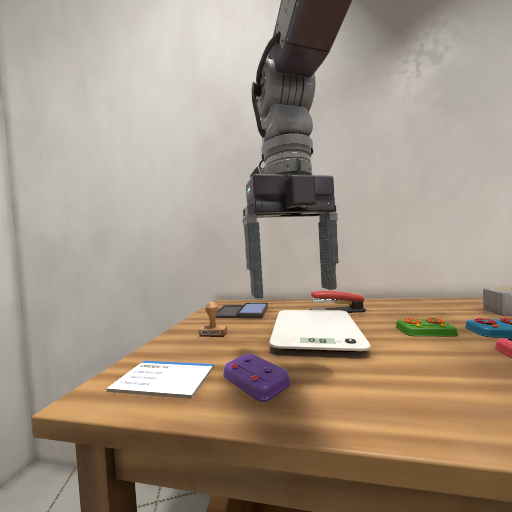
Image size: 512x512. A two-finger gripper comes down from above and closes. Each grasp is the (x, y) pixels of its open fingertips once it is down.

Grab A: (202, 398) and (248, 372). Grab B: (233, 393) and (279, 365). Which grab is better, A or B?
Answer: B

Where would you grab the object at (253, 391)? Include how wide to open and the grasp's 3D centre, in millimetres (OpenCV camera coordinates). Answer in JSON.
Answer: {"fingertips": [[250, 402], [291, 373]], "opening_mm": 80, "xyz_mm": [22, 170, 294]}

